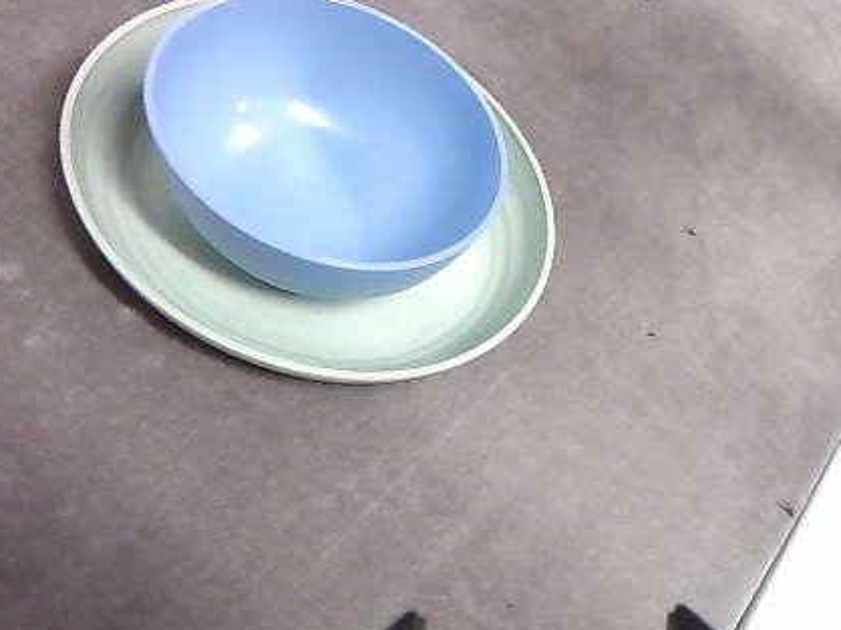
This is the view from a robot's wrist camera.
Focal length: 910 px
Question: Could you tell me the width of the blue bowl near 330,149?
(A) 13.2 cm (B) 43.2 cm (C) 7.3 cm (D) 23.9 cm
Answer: (A) 13.2 cm

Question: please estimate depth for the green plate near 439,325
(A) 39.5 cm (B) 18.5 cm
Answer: (A) 39.5 cm

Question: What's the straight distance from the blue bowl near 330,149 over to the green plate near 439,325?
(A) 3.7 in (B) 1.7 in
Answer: (A) 3.7 in

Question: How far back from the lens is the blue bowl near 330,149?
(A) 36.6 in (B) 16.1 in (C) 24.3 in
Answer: (B) 16.1 in

